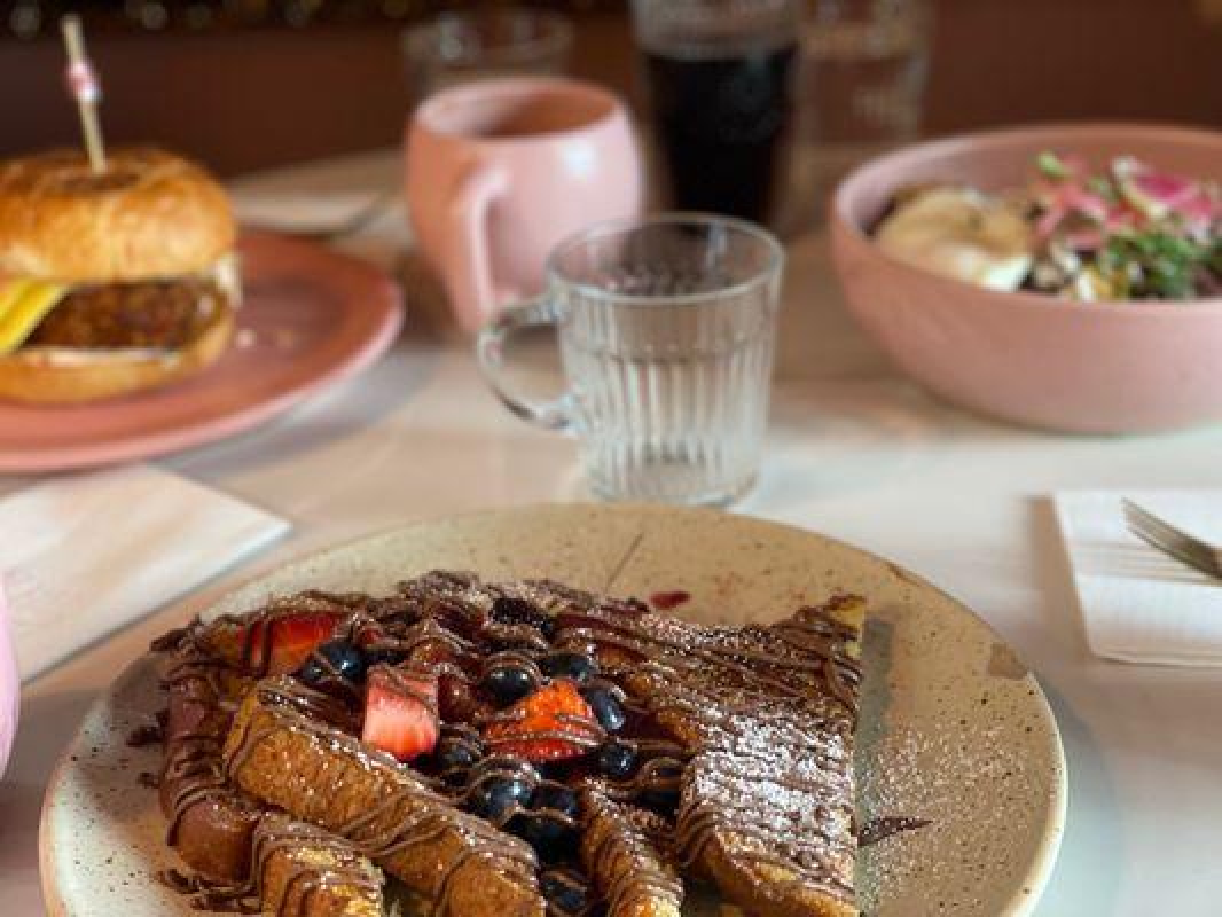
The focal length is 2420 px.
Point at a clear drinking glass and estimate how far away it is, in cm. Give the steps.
Location: (659, 354)
Endpoints: (656, 500), (659, 216)
Size in the image = √((659 − 656)² + (500 − 216)²) = 284 px
True size ≈ 10.6 cm
Depth = focal length × true size / size in the image = 2420 × 10.6 / 284 = 90.3 cm
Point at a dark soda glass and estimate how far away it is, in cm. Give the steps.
Location: (723, 122)
Endpoints: (716, 46), (730, 214)
Size in the image = √((730 − 716)² + (214 − 46)²) = 169 px
True size ≈ 7.5 cm
Depth = focal length × true size / size in the image = 2420 × 7.5 / 169 = 107.4 cm
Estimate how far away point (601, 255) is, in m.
0.944
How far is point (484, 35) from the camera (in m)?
1.194
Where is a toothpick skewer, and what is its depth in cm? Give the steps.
Location: (83, 90)
Endpoints: (69, 17), (99, 173)
Size in the image = √((99 − 69)² + (173 − 17)²) = 159 px
True size ≈ 6.4 cm
Depth = focal length × true size / size in the image = 2420 × 6.4 / 159 = 97.4 cm
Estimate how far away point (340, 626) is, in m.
0.760
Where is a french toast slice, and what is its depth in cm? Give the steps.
Location: (202, 771)
Endpoints: (189, 645), (216, 879)
Size in the image = √((216 − 189)² + (879 − 645)²) = 236 px
True size ≈ 7.1 cm
Depth = focal length × true size / size in the image = 2420 × 7.1 / 236 = 72.8 cm
